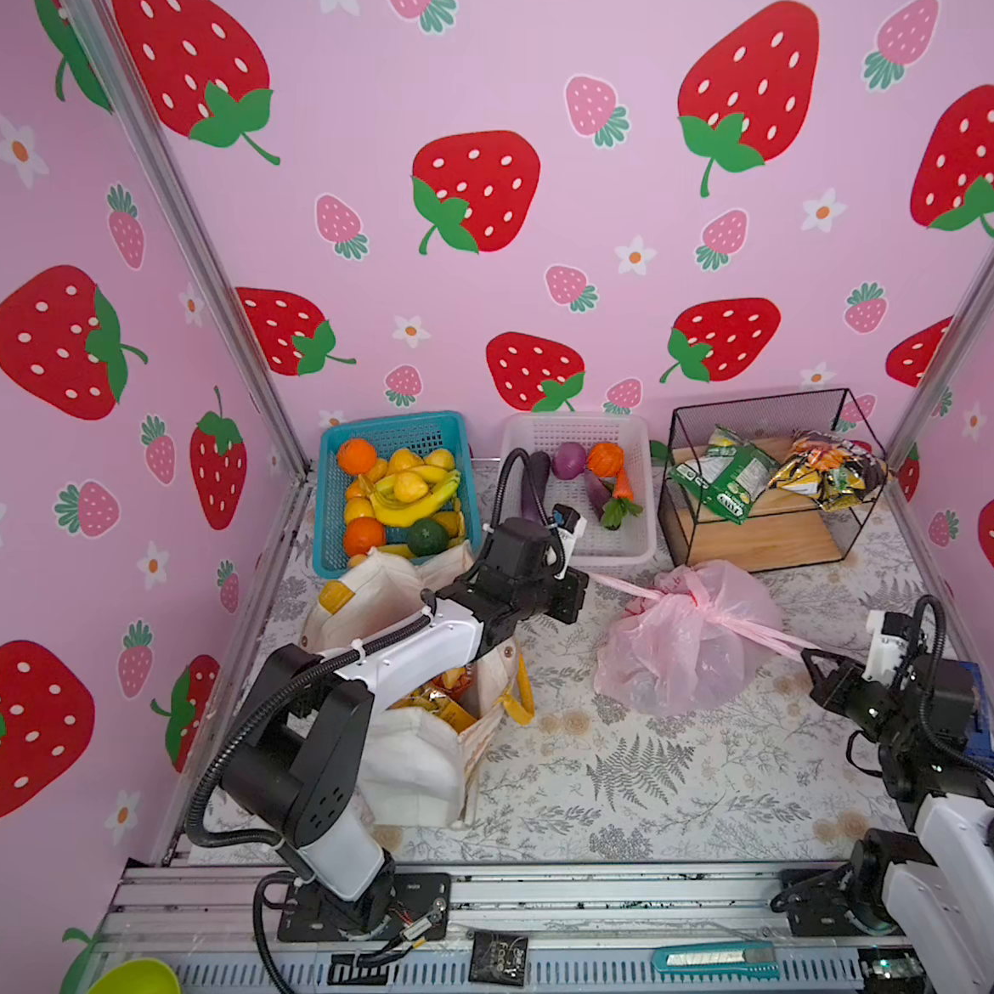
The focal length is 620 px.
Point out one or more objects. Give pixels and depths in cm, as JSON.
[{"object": "yellow toy lemon", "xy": [409, 487], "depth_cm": 108.5}, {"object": "black wire mesh basket", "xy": [777, 482], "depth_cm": 90.7}, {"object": "green snack packet", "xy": [730, 475], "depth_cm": 93.9}, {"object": "colourful snack packet", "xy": [837, 472], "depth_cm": 92.4}, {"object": "orange toy tangerine", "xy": [357, 457], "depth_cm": 114.2}, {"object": "dark green round toy fruit", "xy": [425, 537], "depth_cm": 101.8}]
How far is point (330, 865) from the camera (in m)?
0.57
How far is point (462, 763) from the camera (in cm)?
73.1
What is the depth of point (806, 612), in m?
1.03
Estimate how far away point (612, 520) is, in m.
1.09
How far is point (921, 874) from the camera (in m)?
0.63
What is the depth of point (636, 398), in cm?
117.4
